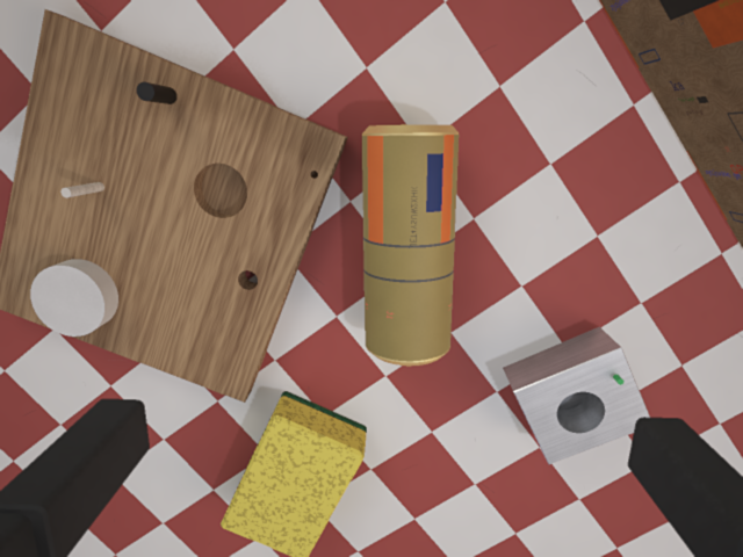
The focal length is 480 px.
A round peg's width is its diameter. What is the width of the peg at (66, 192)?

0.5 cm

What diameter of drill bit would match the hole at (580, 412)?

3.0 cm

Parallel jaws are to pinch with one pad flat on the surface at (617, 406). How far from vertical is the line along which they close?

0°

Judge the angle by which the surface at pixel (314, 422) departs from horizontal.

90°

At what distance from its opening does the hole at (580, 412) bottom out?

2.7 cm

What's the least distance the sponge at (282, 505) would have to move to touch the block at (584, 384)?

10.6 cm

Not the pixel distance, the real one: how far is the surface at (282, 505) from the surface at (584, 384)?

21.6 cm

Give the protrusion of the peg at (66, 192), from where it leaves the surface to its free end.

3.2 cm

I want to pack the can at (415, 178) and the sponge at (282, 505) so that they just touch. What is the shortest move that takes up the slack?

6.8 cm

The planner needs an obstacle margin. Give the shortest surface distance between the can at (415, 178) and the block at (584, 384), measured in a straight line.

4.9 cm

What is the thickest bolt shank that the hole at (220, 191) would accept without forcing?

3.3 cm

